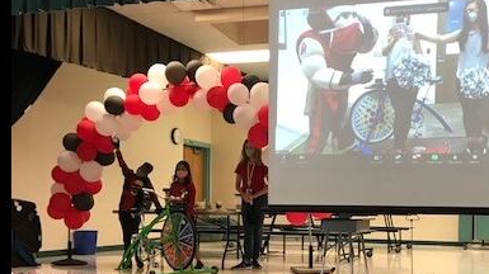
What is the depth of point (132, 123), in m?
6.141
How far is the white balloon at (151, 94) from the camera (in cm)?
573.0
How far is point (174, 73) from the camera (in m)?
5.535
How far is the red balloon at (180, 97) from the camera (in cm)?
564.5
